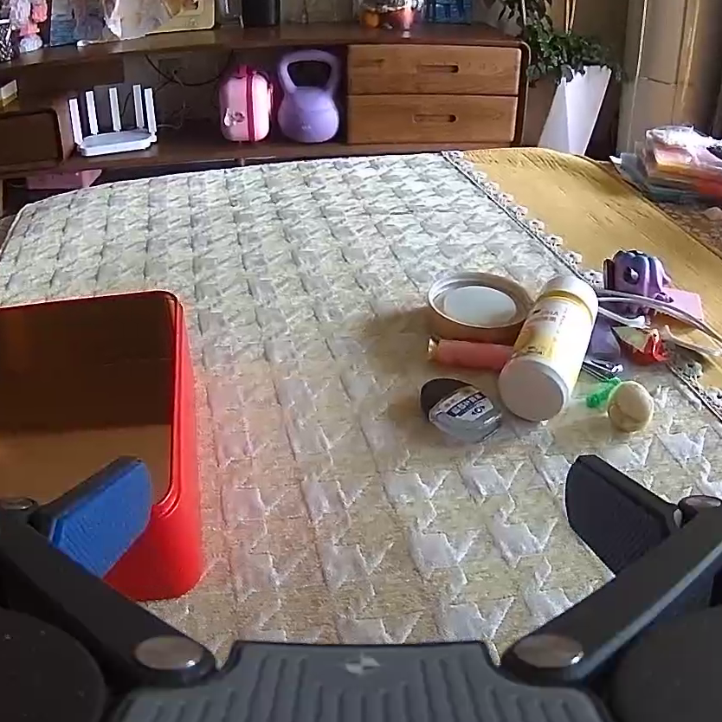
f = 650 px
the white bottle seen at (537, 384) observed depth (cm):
36.3
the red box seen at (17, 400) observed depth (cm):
38.7
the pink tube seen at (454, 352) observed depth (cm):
42.2
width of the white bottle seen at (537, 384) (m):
0.042
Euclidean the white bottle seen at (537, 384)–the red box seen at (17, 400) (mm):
331
